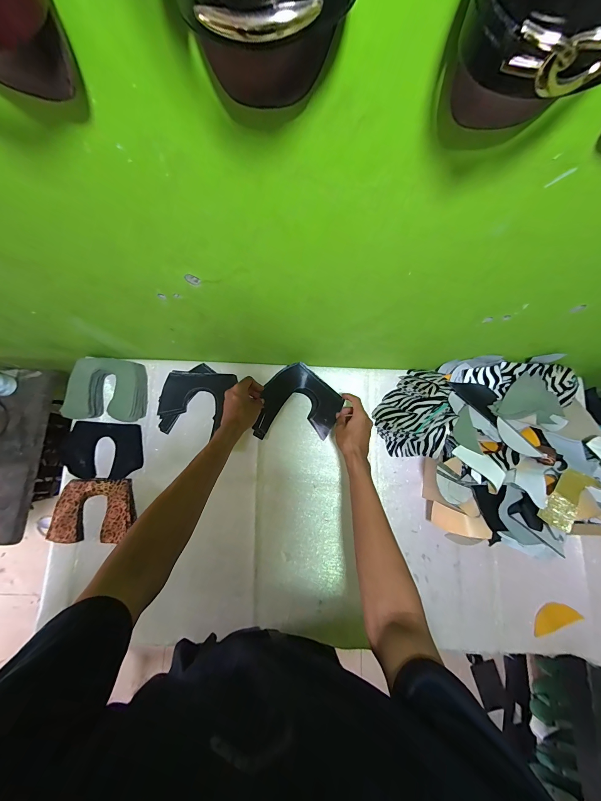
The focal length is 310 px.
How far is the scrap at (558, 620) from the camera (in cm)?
65.5
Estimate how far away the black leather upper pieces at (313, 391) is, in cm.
69.5
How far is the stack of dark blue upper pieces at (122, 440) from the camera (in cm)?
68.4
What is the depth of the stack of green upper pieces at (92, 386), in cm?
69.3
